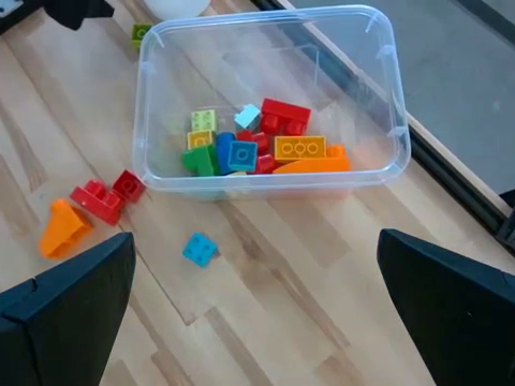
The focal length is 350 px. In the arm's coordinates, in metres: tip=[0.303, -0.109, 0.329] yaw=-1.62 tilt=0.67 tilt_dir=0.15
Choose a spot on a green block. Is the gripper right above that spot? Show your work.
Green block: pixel (204, 117)
Going straight down, the gripper lands at: (283, 288)
Gap right in the image ≈ -0.096 m
Gap up in the image ≈ 0.225 m
Image right, in the arm's axes = (cos(yaw), sin(yaw)) = (cos(-1.62), sin(-1.62)) = (-0.049, -0.999)
Image up, in the arm's axes = (-sin(yaw), cos(yaw)) = (0.999, -0.049)
Move = gap right · image right + gap up · image up = -0.096 · (-0.049, -0.999) + 0.225 · (0.999, -0.049) = (0.229, 0.085) m
New position = tip + move = (0.303, -0.109) + (0.229, 0.085) = (0.532, -0.024) m
Length of the move = √(0.229² + 0.085²) = 0.244 m
Lined up (within 0.02 m)? 0.244 ≥ 0.02, so no
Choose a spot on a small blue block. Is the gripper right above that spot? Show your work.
Small blue block: pixel (199, 251)
Going straight down, the gripper lands at: (283, 288)
Gap right in the image ≈ -0.100 m
Gap up in the image ≈ 0.044 m
Image right, in the arm's axes = (cos(yaw), sin(yaw)) = (cos(-1.62), sin(-1.62)) = (-0.049, -0.999)
Image up, in the arm's axes = (-sin(yaw), cos(yaw)) = (0.999, -0.049)
Move = gap right · image right + gap up · image up = -0.100 · (-0.049, -0.999) + 0.044 · (0.999, -0.049) = (0.049, 0.098) m
New position = tip + move = (0.303, -0.109) + (0.049, 0.098) = (0.352, -0.011) m
Length of the move = √(0.049² + 0.098²) = 0.110 m
Lined up (within 0.02 m)? 0.110 ≥ 0.02, so no
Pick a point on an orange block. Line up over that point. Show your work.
Orange block: pixel (68, 226)
Going straight down, the gripper lands at: (283, 288)
Gap right in the image ≈ -0.269 m
Gap up in the image ≈ 0.076 m
Image right, in the arm's axes = (cos(yaw), sin(yaw)) = (cos(-1.62), sin(-1.62)) = (-0.049, -0.999)
Image up, in the arm's axes = (-sin(yaw), cos(yaw)) = (0.999, -0.049)
Move = gap right · image right + gap up · image up = -0.269 · (-0.049, -0.999) + 0.076 · (0.999, -0.049) = (0.089, 0.265) m
New position = tip + move = (0.303, -0.109) + (0.089, 0.265) = (0.392, 0.156) m
Length of the move = √(0.089² + 0.265²) = 0.280 m
Lined up to begin with (within 0.02 m)? 0.280 ≥ 0.02, so no
